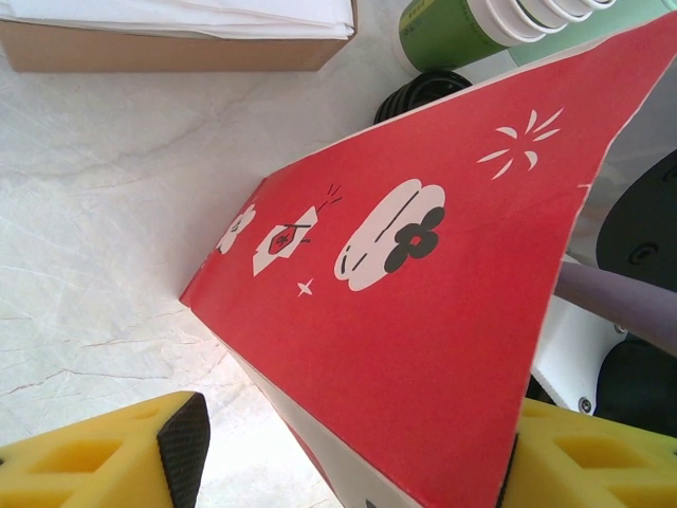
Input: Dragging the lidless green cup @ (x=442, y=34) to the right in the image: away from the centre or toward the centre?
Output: away from the centre
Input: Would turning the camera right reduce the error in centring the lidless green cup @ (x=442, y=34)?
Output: yes
